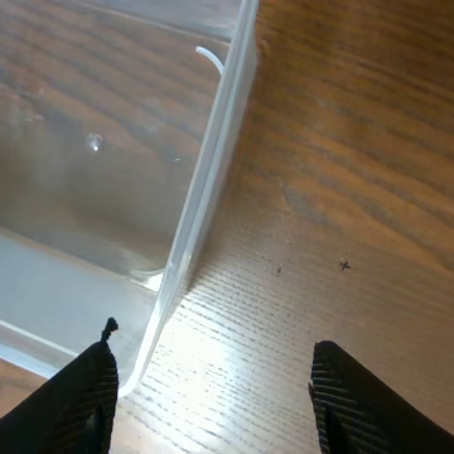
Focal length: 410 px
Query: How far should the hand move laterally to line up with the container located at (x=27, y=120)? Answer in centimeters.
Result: left by 12.5
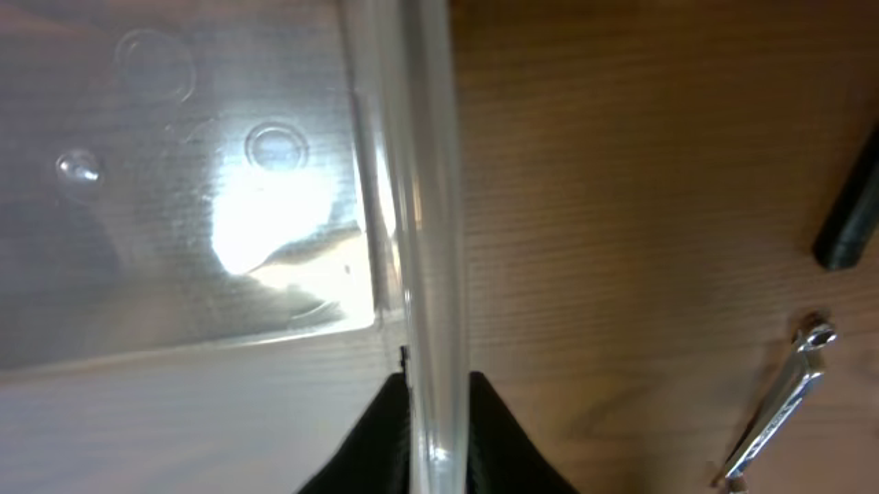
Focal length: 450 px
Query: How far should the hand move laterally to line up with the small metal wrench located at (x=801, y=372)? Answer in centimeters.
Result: right by 19.7
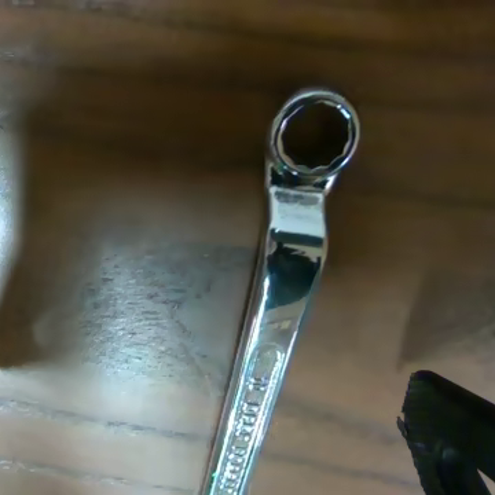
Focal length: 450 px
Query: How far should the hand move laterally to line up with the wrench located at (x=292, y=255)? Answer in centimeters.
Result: right by 1.9
